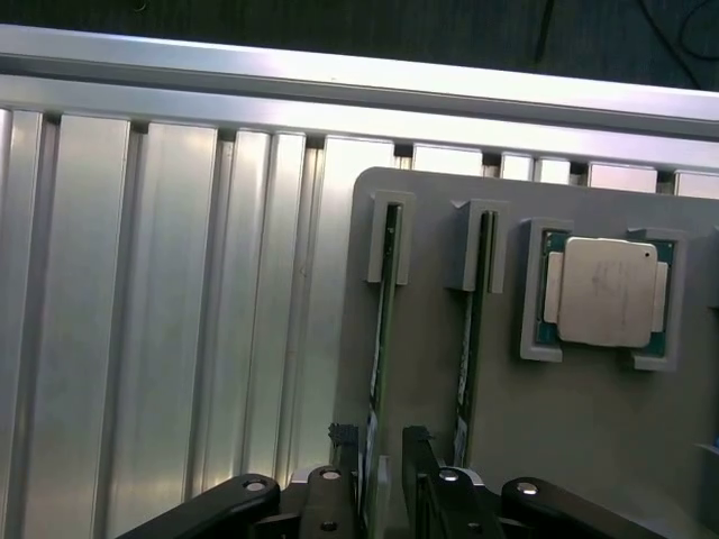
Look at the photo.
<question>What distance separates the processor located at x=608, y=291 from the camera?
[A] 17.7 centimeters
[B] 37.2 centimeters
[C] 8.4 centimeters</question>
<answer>[A]</answer>
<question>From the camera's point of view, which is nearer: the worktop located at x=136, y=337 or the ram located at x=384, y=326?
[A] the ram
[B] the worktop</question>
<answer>[A]</answer>
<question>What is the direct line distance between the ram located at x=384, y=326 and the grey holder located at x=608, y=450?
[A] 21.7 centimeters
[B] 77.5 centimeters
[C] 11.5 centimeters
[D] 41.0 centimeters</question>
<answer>[C]</answer>
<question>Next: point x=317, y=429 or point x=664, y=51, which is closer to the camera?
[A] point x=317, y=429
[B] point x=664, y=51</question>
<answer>[A]</answer>
